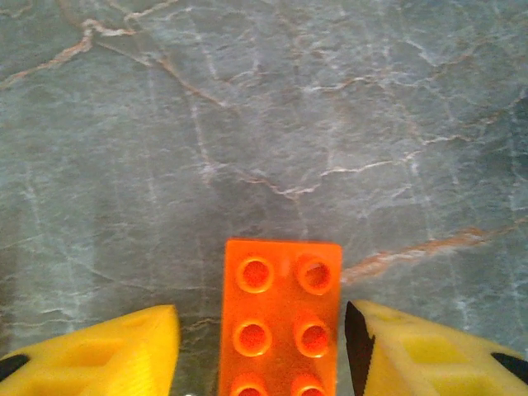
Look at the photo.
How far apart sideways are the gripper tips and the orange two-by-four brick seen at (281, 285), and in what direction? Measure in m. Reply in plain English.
0.004 metres right or so.
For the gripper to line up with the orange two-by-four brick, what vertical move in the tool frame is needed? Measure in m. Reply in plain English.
Moving 0.016 metres up aligns it.
